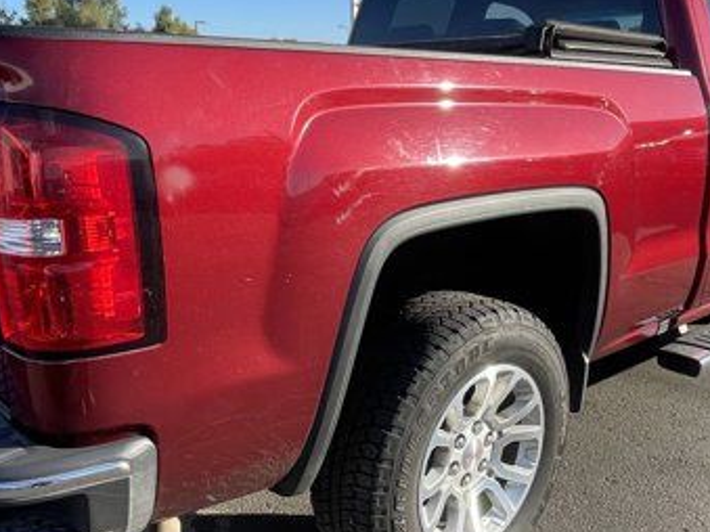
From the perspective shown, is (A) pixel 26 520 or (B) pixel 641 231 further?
(B) pixel 641 231

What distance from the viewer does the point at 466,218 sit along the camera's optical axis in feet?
6.95

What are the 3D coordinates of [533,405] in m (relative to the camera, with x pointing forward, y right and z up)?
(2.52, 0.56, -0.43)

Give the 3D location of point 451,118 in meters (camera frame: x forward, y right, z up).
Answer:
(2.08, 0.25, 0.38)

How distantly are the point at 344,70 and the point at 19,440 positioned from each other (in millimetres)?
1080

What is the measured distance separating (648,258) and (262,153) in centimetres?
170

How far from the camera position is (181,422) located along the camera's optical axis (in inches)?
68.8

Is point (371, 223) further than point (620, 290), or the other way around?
point (620, 290)

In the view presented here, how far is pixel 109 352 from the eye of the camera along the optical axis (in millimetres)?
1619

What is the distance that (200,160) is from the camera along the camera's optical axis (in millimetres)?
1635

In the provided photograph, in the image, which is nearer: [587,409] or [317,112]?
[317,112]

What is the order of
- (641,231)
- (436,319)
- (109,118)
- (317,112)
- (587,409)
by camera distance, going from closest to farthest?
(109,118), (317,112), (436,319), (641,231), (587,409)

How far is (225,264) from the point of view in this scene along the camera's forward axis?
1.70 metres

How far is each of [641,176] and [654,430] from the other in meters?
1.37

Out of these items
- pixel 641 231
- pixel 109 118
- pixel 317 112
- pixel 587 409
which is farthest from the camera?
pixel 587 409

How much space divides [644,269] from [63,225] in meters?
2.06

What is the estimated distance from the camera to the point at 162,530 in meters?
2.08

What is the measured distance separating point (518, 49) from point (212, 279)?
71.3 inches

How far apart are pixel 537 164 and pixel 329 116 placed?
739mm

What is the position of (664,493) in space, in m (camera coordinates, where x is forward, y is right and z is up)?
(3.03, 1.16, -0.85)

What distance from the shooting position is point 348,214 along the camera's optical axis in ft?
6.11

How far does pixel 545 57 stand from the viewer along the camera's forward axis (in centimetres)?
259

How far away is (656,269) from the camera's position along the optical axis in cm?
292
